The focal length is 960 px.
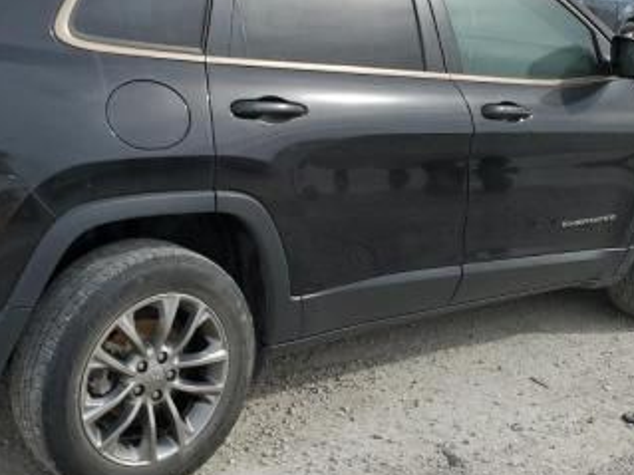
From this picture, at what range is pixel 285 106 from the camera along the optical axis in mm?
2938

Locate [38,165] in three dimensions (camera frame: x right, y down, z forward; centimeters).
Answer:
(-73, -19, 245)

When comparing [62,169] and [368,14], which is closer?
[62,169]

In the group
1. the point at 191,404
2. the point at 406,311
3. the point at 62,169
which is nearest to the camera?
the point at 62,169

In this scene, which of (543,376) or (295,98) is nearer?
(295,98)

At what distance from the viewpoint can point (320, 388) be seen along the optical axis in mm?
3716

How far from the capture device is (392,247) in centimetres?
333

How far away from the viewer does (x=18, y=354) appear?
265 centimetres

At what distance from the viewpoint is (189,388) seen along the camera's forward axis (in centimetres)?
290

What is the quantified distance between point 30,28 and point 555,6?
7.56 ft

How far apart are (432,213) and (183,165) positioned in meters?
1.05

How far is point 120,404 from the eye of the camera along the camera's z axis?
2.79 m

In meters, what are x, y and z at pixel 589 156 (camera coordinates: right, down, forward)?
(1.07, -0.33, 3.92)

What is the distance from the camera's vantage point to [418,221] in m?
3.38

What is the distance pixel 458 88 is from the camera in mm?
3473

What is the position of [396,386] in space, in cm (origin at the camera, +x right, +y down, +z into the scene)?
(30, 57, 379)

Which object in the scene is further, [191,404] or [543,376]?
[543,376]

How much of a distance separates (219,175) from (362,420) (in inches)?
46.7

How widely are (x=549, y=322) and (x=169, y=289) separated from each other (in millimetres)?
2372

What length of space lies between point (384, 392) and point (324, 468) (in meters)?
0.62

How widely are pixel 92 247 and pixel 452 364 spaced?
1.81 meters

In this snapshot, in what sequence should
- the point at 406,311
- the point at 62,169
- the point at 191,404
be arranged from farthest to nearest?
the point at 406,311 → the point at 191,404 → the point at 62,169

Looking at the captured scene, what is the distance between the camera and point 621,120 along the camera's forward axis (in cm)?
406
